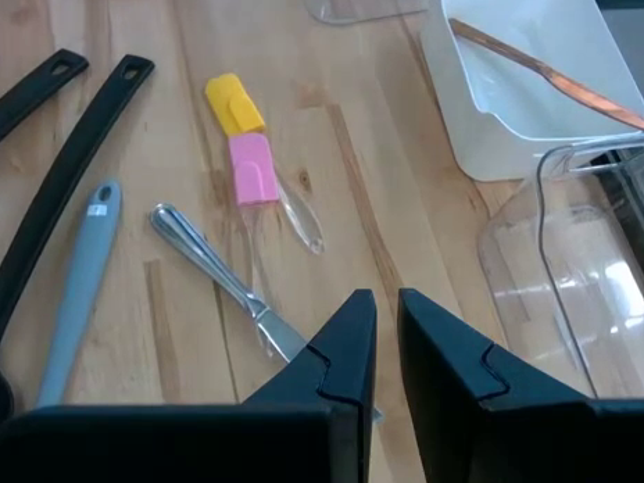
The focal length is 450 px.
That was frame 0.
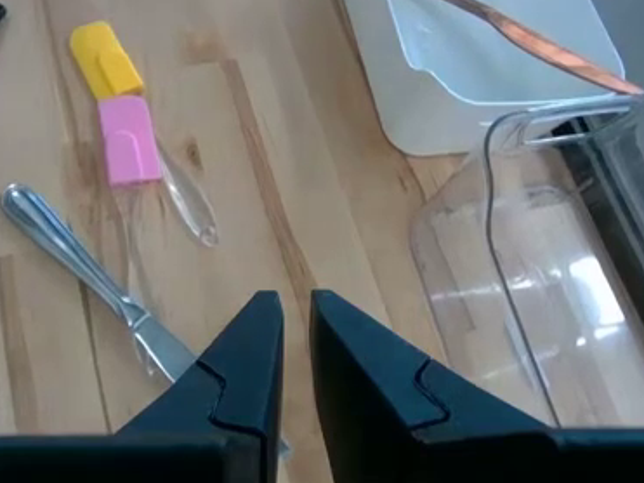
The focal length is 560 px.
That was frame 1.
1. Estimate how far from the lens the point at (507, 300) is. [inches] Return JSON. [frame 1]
{"result_in": 15.4}
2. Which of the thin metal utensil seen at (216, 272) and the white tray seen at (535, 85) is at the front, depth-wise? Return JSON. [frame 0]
{"result": "thin metal utensil"}
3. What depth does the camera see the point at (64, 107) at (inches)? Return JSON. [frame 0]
{"result_in": 13.9}
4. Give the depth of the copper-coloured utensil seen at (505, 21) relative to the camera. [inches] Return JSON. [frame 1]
{"result_in": 15.9}
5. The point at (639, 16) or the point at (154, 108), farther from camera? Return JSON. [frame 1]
{"result": "point at (639, 16)"}
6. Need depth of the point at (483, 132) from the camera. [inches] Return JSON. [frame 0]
{"result_in": 13.4}
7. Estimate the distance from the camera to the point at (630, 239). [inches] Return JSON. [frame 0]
{"result_in": 15.4}
